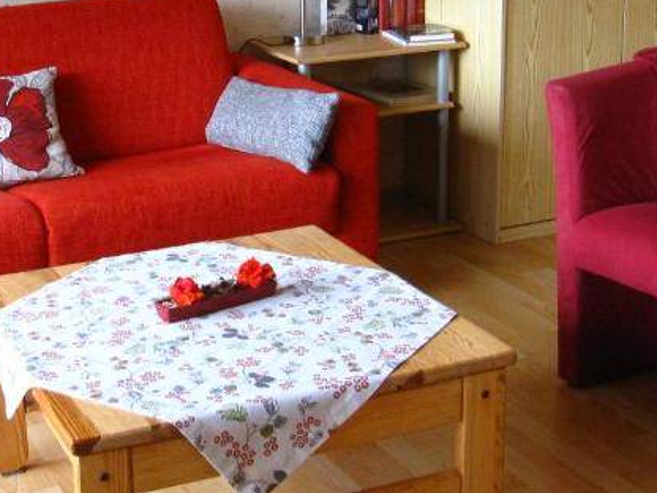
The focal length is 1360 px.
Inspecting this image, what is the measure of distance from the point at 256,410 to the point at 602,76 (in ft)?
4.74

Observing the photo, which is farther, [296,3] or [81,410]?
[296,3]

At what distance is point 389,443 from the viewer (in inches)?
123

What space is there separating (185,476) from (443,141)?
236 centimetres

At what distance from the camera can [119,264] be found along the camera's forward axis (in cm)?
286

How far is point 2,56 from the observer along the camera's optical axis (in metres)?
3.77

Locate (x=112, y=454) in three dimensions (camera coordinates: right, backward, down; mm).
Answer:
(-343, -2168, 330)

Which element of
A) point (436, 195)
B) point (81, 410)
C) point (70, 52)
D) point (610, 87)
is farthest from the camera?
point (436, 195)

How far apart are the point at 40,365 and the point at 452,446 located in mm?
1045

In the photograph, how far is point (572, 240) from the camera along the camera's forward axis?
3252mm

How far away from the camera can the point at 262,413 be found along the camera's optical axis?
2.23 m

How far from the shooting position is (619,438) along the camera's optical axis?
316cm

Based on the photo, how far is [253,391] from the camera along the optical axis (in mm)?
2265

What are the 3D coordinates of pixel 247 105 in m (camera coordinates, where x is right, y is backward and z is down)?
(-0.23, -3.85, -0.40)

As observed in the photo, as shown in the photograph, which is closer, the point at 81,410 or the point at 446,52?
the point at 81,410

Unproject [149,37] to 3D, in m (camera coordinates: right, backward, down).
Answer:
(-0.53, -3.96, -0.62)

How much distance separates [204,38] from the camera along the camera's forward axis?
13.3 ft

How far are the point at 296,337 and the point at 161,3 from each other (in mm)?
1837

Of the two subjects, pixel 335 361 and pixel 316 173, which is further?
pixel 316 173

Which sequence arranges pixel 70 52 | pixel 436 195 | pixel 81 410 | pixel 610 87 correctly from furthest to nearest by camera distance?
1. pixel 436 195
2. pixel 70 52
3. pixel 610 87
4. pixel 81 410

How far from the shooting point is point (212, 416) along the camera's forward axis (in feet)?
7.21

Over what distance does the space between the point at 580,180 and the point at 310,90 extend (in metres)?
0.91

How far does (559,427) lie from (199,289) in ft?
3.42
